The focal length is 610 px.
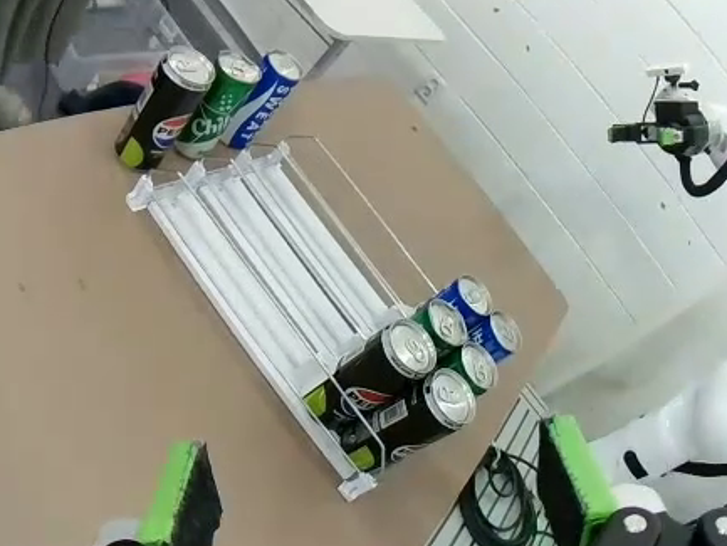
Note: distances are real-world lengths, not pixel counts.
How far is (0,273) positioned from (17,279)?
1.6 cm

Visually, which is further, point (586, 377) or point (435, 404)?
point (586, 377)

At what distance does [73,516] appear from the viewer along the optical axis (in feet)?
1.316

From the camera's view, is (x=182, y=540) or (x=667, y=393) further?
(x=667, y=393)

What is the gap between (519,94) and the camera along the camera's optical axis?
197.0cm

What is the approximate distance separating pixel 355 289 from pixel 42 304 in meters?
0.375

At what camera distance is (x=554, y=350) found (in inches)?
87.00

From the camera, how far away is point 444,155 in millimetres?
1122

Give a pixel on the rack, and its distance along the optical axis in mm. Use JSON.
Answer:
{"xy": [277, 273], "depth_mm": 672}

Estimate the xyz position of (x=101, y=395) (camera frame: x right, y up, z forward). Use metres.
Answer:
(-0.219, -0.103, 0.472)

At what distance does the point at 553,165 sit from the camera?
1999 millimetres

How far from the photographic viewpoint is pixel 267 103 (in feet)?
2.291

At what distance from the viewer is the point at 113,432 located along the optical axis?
461mm

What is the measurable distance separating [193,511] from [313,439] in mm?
470

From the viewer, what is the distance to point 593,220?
198.8cm

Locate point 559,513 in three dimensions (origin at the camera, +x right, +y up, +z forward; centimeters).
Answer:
(4.4, -5.5, 12.6)

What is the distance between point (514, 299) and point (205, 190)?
0.561 m
